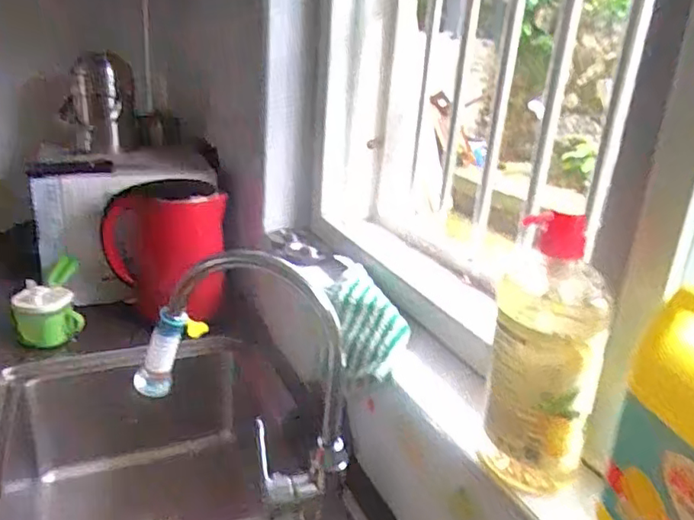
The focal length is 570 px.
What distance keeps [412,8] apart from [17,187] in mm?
967

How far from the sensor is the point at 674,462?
35.9 centimetres

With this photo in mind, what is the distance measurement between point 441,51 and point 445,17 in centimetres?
6.0

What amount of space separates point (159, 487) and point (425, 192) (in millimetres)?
756

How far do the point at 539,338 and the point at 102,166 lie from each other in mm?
970

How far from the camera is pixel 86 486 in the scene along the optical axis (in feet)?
3.15

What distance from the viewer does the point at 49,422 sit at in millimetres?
953

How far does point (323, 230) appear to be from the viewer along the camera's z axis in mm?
1101

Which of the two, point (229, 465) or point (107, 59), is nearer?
point (229, 465)

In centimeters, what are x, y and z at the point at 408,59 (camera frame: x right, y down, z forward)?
(12.4, -40.4, 114.2)

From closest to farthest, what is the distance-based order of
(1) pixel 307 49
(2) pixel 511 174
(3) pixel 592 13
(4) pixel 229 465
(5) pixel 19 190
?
(3) pixel 592 13
(2) pixel 511 174
(4) pixel 229 465
(1) pixel 307 49
(5) pixel 19 190

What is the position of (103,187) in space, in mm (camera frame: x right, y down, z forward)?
(-467, -138, 1085)

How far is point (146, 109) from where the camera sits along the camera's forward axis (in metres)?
1.37

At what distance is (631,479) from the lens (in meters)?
0.39

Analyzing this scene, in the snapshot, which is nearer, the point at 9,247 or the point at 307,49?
the point at 307,49

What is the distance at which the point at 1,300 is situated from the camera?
1487 mm

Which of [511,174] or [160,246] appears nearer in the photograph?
[511,174]

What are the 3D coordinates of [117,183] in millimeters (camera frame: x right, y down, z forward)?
(-445, -149, 1099)

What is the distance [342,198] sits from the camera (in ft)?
3.71

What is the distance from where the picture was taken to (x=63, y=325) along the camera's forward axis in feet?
3.27

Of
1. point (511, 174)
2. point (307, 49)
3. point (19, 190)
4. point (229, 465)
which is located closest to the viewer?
point (511, 174)

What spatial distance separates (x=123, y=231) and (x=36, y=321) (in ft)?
0.72

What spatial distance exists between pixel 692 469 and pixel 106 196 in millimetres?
1002
